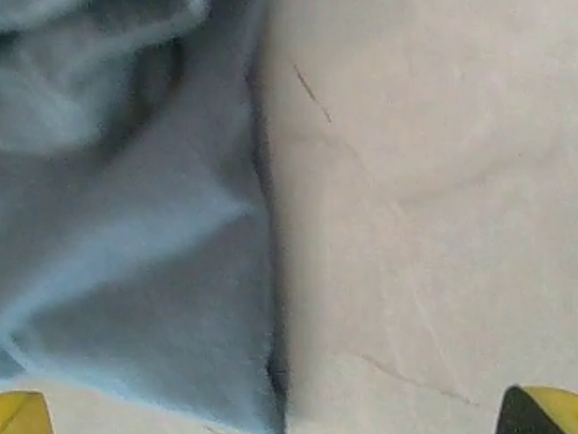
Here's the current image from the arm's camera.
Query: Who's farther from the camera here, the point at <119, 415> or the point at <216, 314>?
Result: the point at <119, 415>
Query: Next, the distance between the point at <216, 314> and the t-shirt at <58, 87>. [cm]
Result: 7.8 cm
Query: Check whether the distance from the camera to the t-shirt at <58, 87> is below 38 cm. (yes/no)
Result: yes
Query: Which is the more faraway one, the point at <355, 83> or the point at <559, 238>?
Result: the point at <355, 83>
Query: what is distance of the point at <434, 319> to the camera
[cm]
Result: 18.2 cm
